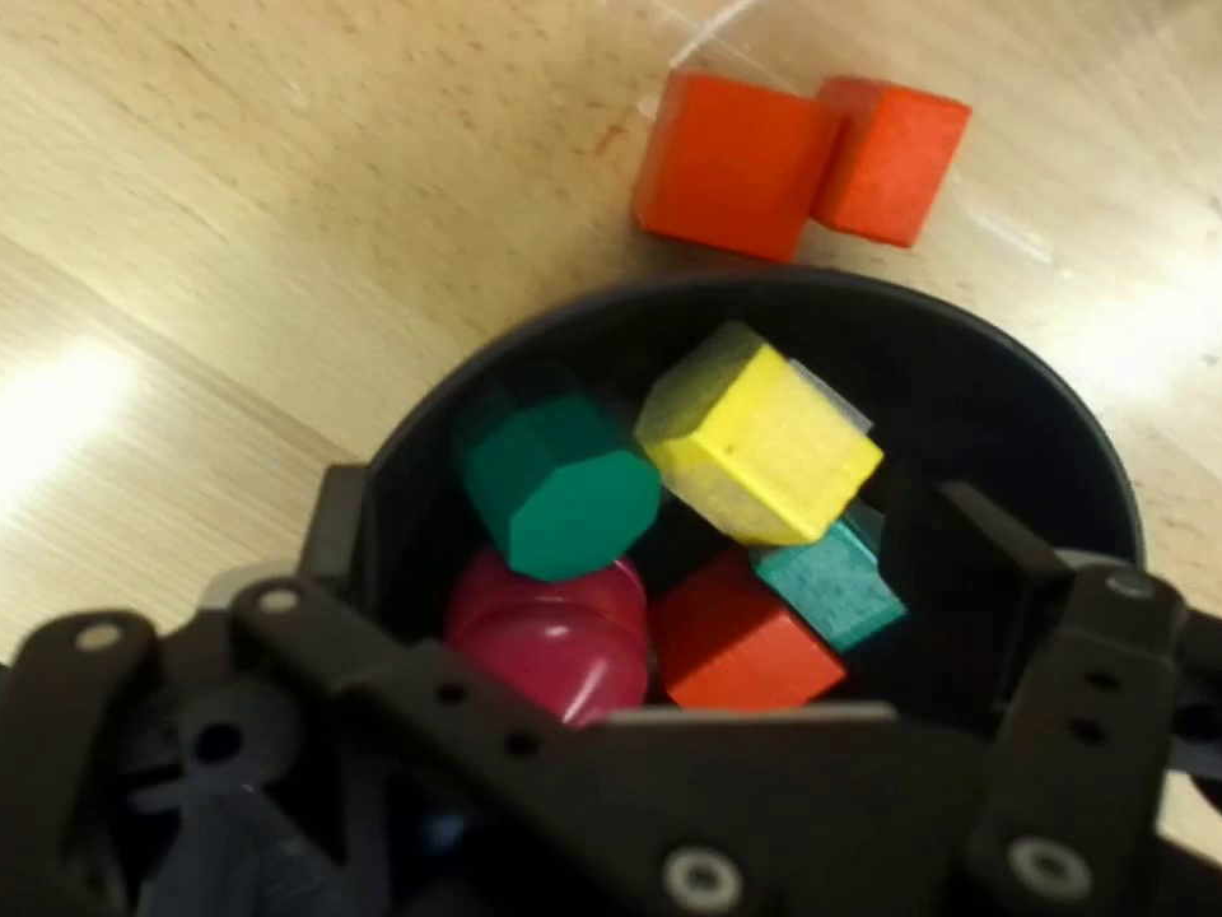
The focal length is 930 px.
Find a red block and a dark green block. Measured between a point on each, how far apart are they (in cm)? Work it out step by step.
Red block: pixel (745, 638), depth: about 23.4 cm
Dark green block: pixel (559, 492), depth: about 20.1 cm
Gap in the image plane: about 6.2 cm
Depth gap = 23.4 - 20.1 = 3.3 cm
Total distance = sqrt(gap in the image plane^2 + depth gap^2) = sqrt(6.2^2 + 3.3^2) = 7.0 cm
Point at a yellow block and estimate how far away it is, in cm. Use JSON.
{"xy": [766, 440], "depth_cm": 20.4}
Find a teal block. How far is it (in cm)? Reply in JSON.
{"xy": [830, 586], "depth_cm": 22.8}
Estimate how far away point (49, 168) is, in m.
0.226
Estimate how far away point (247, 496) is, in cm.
26.4
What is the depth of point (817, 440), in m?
0.207
